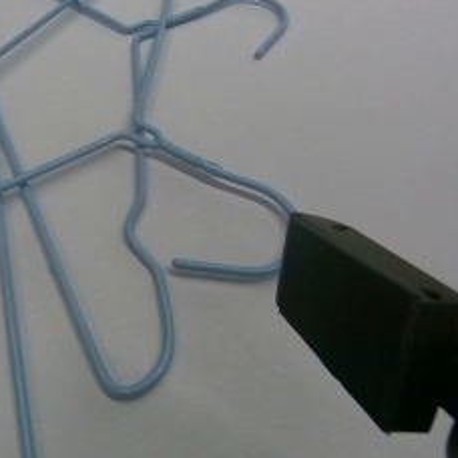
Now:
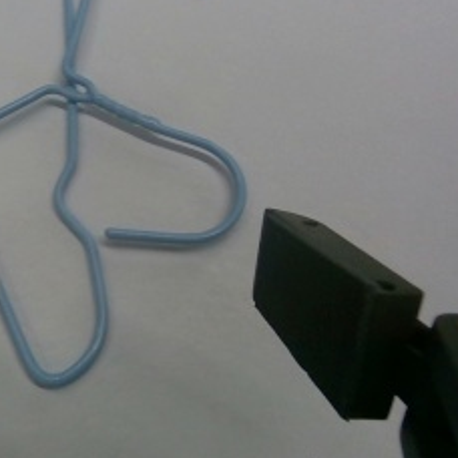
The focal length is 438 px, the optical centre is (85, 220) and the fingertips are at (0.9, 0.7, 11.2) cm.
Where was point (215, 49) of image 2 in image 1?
[270, 106]
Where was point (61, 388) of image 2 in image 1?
[131, 401]
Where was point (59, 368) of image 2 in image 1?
[129, 382]
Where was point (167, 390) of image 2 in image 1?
[231, 410]
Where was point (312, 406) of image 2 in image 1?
[369, 434]
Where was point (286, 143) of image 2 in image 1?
[337, 191]
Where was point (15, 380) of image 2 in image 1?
[89, 391]
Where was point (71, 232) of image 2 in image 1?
[140, 260]
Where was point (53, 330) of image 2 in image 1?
[123, 347]
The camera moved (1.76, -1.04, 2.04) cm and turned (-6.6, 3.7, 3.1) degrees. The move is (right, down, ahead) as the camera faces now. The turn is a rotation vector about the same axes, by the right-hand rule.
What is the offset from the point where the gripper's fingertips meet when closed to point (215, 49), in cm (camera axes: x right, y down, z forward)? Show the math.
Match in image 1: (270, 106)
Lens distortion: small
Without the rotation = (270, 106) rotated by (6.6, -3.7, -3.1) degrees = (236, 44)
Parallax in x = 236 - 215 = 21 px
Pixels from centre = 236 - 85 = 151 px
Depth = (focal length * move right - pixels from centre * move ahead) / parallax = (438 * 1.76 - 151 * 2.04) / 21 = (770.88 - 308.04) / 21 = 462.84 / 21 = 22.0 cm
Right of the camera = (x - centre x) * depth / focal length = (215 - 85) * 22.0 / 438 = 6.5 cm
Down from the camera = (y - centre y) * depth / focal length = (49 - 220) * 22.0 / 438 = -8.6 cm
Offset = (right, down, depth) - fingertips = (6.5, -8.6, 22.0) - (0.9, 0.7, 11.2) = (5.6, -9.3, 10.8) cm
Between the fingers? no
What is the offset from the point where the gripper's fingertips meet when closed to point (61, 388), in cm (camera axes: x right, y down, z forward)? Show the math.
Match in image 1: (131, 401)
Lens distortion: small
Without the rotation = (131, 401) rotated by (6.6, -3.7, -3.1) degrees = (109, 342)
Parallax in x = 109 - 61 = 48 px
Pixels from centre = 109 - 85 = 24 px
Depth = (focal length * move right - pixels from centre * move ahead) / parallax = (438 * 1.76 - 24 * 2.04) / 48 = (770.88 - 48.96) / 48 = 721.92 / 48 = 15.0 cm
Right of the camera = (x - centre x) * depth / focal length = (61 - 85) * 15.0 / 438 = -0.8 cm
Down from the camera = (y - centre y) * depth / focal length = (388 - 220) * 15.0 / 438 = 5.8 cm
Offset = (right, down, depth) - fingertips = (-0.8, 5.8, 15.0) - (0.9, 0.7, 11.2) = (-1.7, 5.1, 3.8) cm
Between the fingers? no
